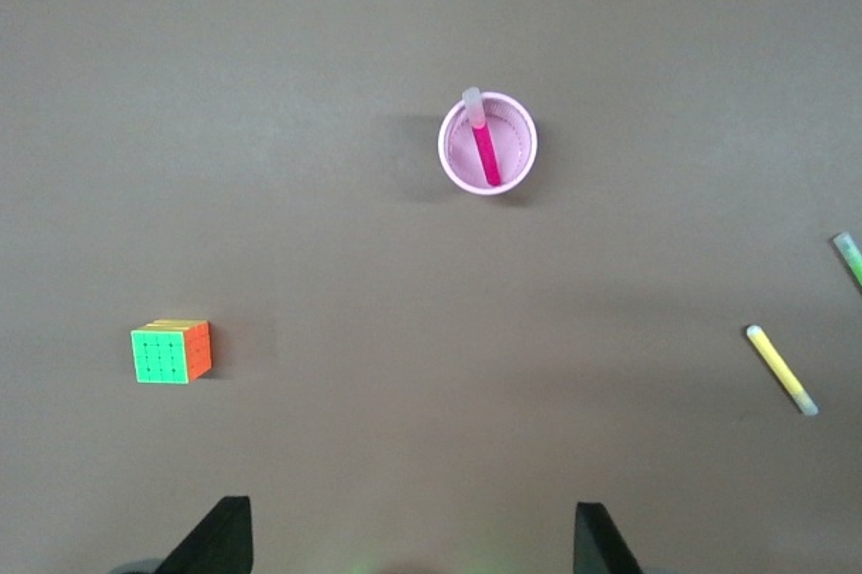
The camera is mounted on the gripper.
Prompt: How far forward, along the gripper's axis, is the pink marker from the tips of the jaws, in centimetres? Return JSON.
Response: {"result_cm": 33.7}

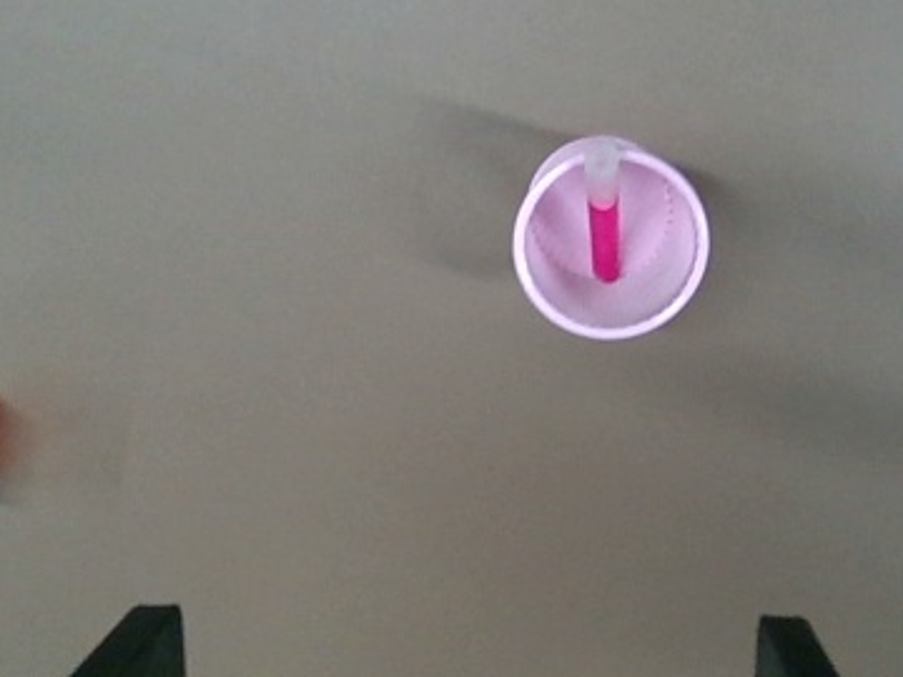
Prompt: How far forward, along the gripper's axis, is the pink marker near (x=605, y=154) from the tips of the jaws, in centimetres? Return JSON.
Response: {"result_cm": 27.8}

